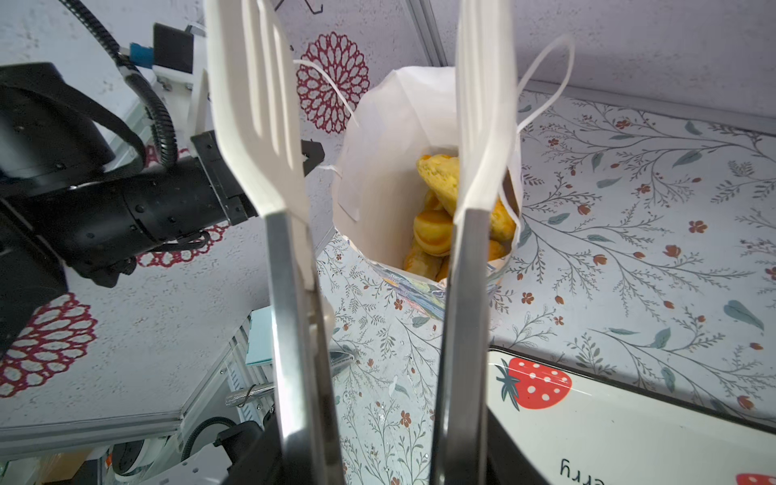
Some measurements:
<question>Left or right: which way must the jaws travel to line up with the bread at x=440, y=167?</question>
<answer>Right, judging by the image.</answer>
<question>How far should the end effector advance along its axis to be level with the bread at x=440, y=167?</question>
<answer>Around 26.5 centimetres forward.</answer>
<question>how far up or down should you move the gripper, in its own frame, to line up on the bread at x=440, y=167?</question>
<answer>0.9 centimetres up in the tool frame.</answer>
